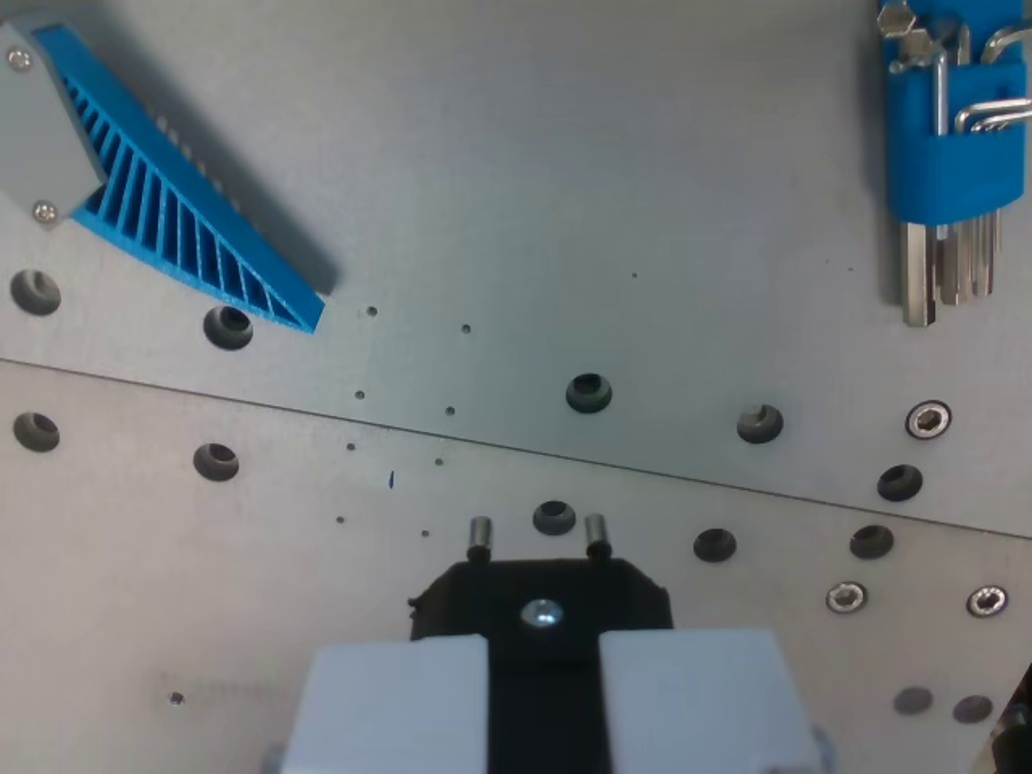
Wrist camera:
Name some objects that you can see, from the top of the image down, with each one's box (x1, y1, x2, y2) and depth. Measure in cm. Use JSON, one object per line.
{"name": "blue hex key set", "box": [877, 0, 1032, 327], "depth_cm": 31.4}
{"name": "blue ribbed plastic finger", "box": [37, 26, 322, 332], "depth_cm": 32.0}

